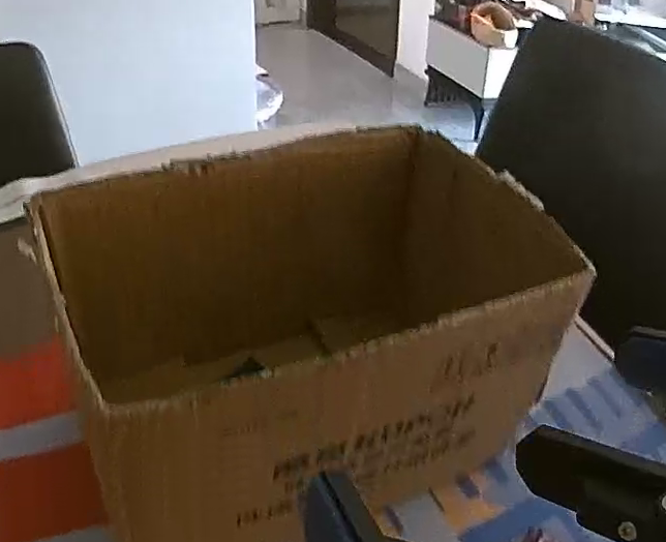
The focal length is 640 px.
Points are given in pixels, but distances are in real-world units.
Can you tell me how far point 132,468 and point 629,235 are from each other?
0.705m

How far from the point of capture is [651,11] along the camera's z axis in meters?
3.184

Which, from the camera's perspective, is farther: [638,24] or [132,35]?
[638,24]

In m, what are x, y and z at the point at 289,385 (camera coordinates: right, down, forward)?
(-0.015, 0.039, 0.215)

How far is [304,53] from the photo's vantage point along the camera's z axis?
3.133 metres

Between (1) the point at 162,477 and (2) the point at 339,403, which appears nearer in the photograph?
(1) the point at 162,477

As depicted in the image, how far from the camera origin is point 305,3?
3.479 meters

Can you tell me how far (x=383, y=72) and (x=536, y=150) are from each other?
7.505ft

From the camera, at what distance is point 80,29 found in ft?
3.919

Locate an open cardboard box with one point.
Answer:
(320, 455)

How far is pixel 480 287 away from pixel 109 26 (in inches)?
45.16

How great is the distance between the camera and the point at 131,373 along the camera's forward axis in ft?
1.224

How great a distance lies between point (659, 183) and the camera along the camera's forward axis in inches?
27.79

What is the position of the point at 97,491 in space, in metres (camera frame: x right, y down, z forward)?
(-0.127, 0.123, 0.320)

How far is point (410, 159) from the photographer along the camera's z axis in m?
0.379

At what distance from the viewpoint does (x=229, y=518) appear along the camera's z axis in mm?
259

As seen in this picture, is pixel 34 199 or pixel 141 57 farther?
pixel 141 57

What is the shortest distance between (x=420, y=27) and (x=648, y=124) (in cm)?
205.9
